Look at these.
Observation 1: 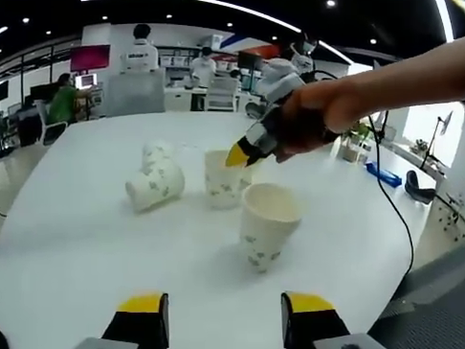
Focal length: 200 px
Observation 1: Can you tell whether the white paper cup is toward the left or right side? left
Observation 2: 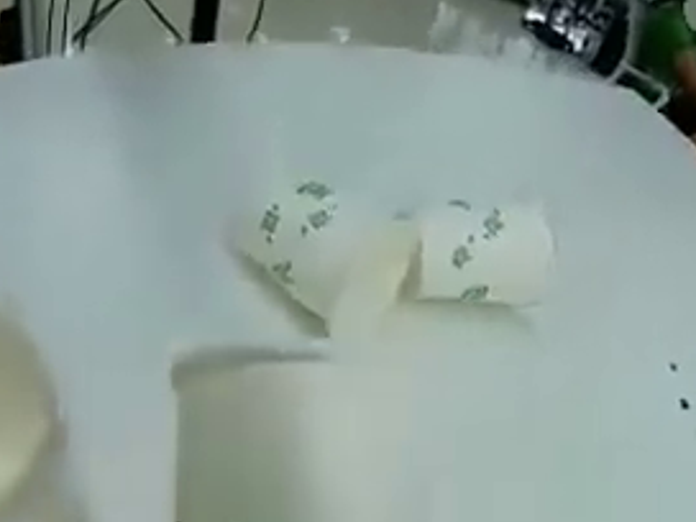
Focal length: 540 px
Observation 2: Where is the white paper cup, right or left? right
